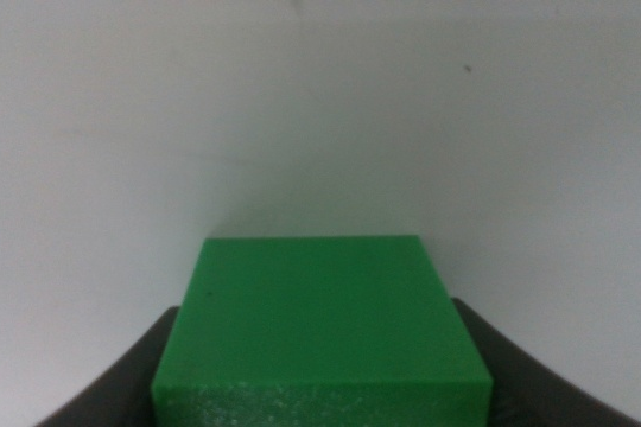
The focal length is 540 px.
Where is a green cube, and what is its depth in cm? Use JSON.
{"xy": [319, 339], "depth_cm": 9.1}
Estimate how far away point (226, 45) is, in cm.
10.7
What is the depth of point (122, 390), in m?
0.085
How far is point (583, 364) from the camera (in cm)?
13.1
